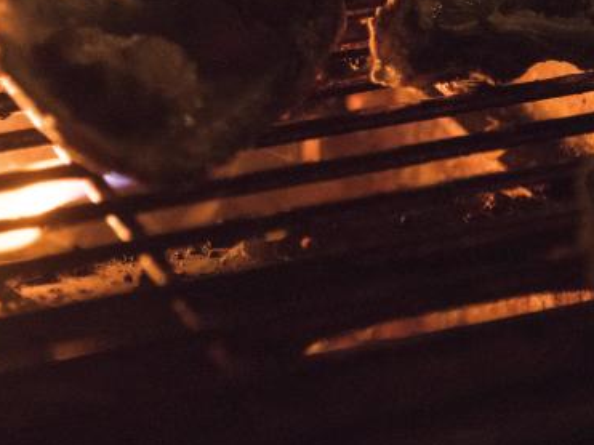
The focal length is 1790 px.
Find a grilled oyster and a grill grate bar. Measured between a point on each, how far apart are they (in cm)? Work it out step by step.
Grilled oyster: pixel (165, 64), depth ≈ 46.7 cm
Grill grate bar: pixel (186, 239), depth ≈ 44.8 cm
Offset across the image ≈ 4.4 cm
Depth offset = 46.7 - 44.8 = 1.9 cm
Total distance = √(offset across the image² + depth offset²) = √(4.4² + 1.9²) = 4.8 cm
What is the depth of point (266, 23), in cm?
48.1
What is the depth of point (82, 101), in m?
0.458
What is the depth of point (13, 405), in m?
0.412
